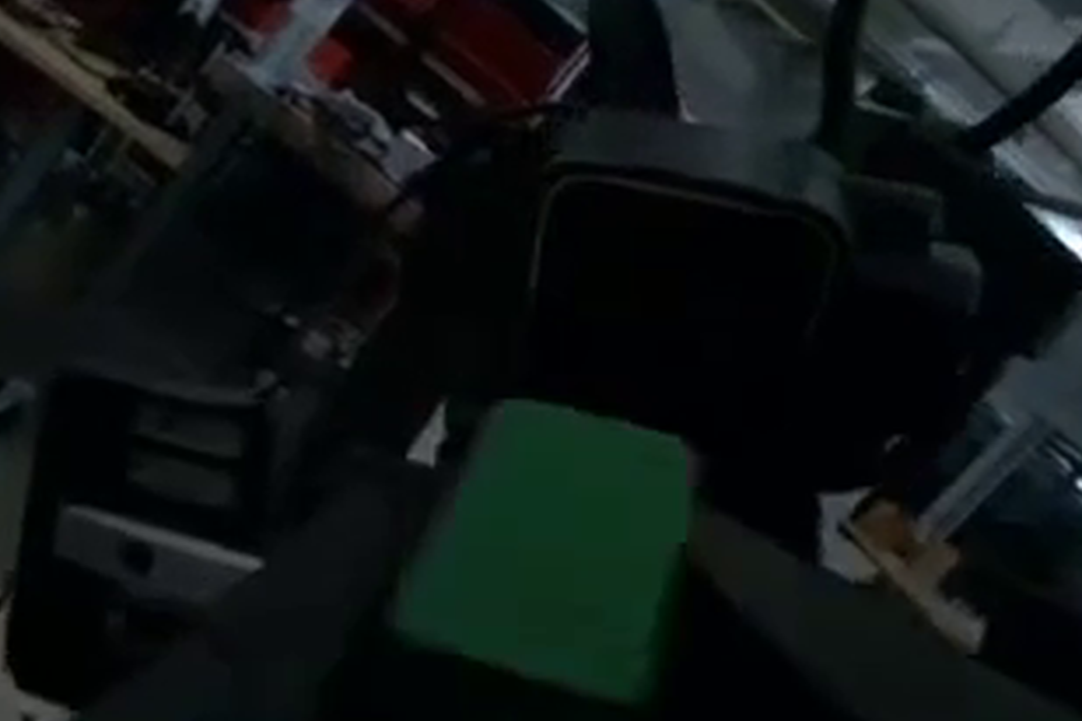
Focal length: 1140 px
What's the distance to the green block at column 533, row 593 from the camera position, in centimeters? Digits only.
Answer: 8.4
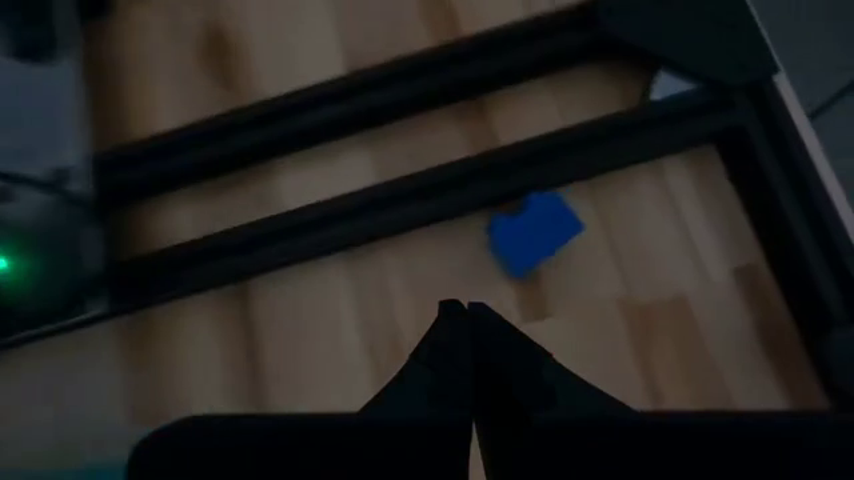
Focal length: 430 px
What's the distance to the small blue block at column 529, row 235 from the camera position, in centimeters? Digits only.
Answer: 17.7
